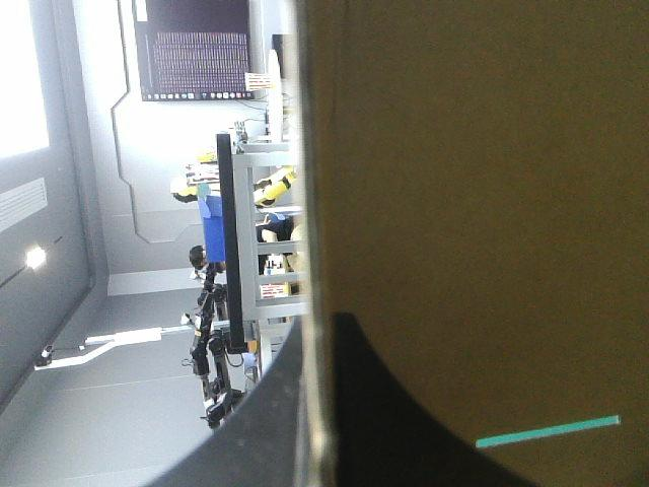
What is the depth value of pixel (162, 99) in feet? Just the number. 13.0
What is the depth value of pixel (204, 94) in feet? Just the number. 13.1
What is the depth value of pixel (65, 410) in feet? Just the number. 10.2
